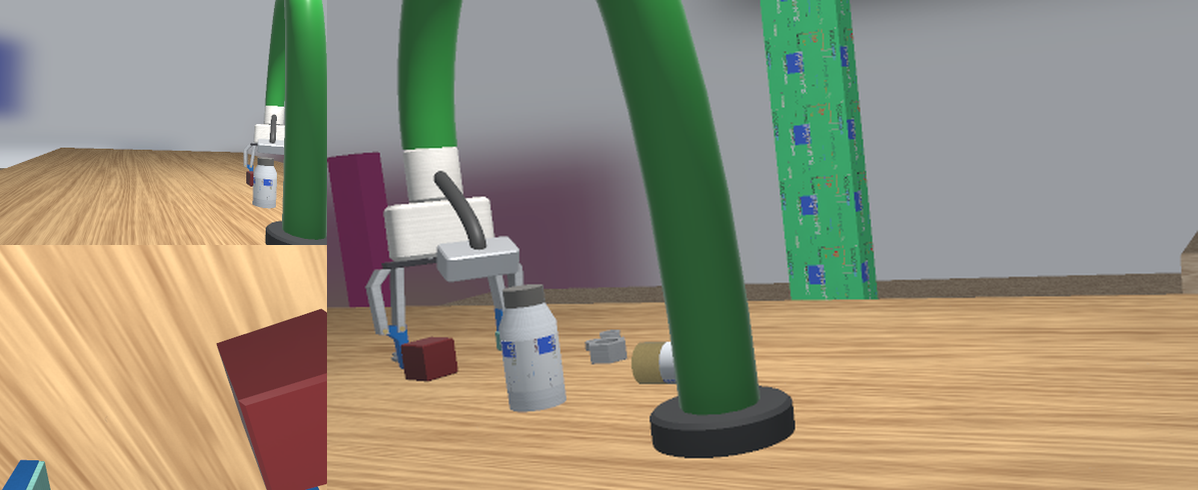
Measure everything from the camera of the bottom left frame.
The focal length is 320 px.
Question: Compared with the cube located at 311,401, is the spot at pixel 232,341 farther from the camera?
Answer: Yep.

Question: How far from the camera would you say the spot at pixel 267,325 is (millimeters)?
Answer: 98 millimeters.

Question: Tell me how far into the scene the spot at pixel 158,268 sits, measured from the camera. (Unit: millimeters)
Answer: 89 millimeters.

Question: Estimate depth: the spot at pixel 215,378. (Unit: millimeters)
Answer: 107 millimeters.

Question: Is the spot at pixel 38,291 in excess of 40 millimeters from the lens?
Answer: Yep.

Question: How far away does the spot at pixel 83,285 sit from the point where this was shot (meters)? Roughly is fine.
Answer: 0.09 meters.

